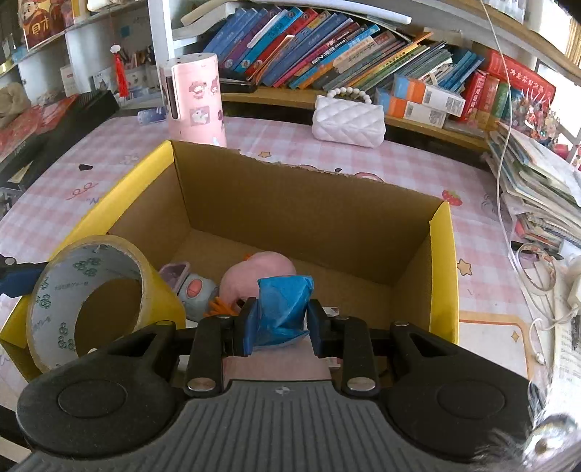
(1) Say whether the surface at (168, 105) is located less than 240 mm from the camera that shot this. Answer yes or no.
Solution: no
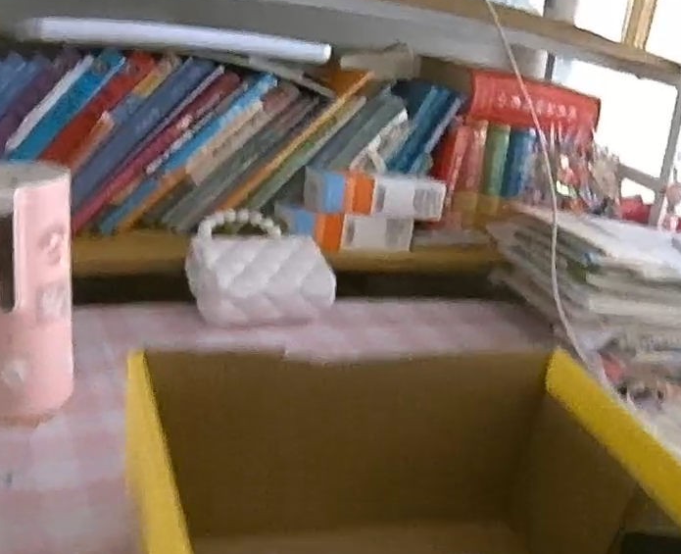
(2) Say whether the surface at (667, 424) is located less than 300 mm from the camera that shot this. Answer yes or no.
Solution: no
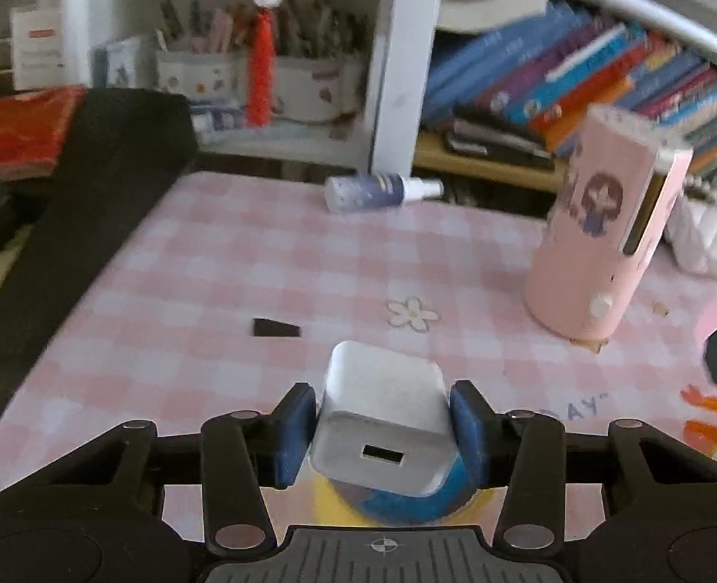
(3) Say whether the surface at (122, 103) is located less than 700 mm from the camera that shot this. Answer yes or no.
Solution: yes
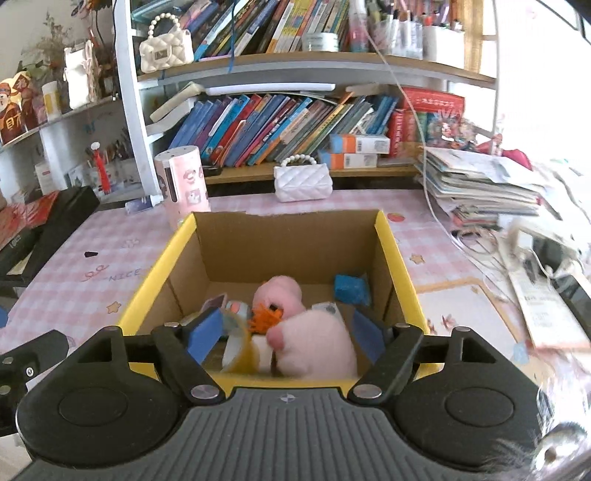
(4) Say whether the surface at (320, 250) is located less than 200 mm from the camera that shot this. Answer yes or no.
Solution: no
